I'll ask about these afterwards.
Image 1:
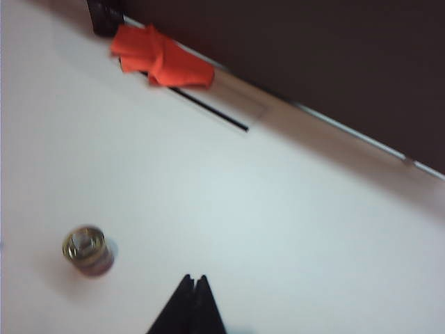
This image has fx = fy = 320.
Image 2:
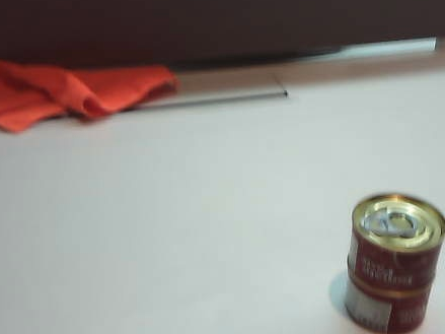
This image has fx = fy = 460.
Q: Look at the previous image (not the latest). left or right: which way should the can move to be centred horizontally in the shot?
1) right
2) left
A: 1
